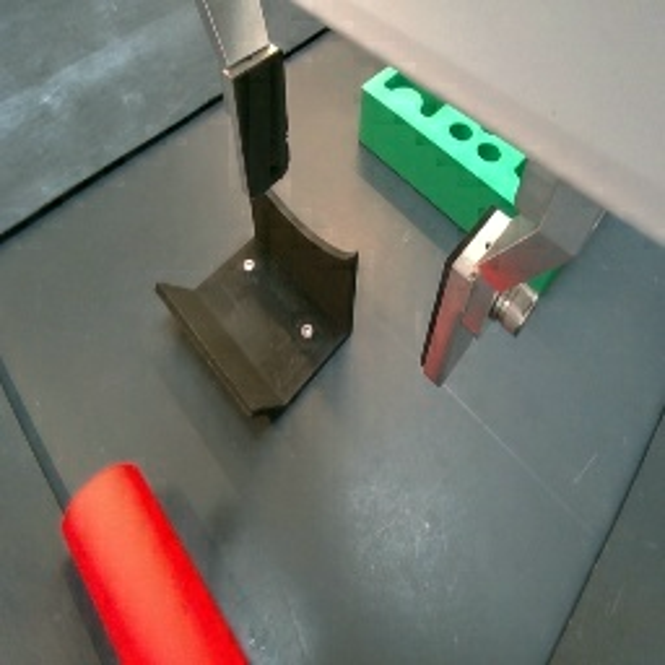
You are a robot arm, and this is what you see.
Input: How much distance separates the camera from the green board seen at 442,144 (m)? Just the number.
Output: 0.38
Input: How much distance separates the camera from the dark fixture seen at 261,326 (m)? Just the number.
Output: 0.34
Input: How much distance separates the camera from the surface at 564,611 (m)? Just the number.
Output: 0.25
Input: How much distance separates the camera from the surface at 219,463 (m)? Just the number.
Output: 0.29
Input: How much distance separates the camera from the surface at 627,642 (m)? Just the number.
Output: 0.22
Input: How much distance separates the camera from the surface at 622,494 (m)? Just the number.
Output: 0.29
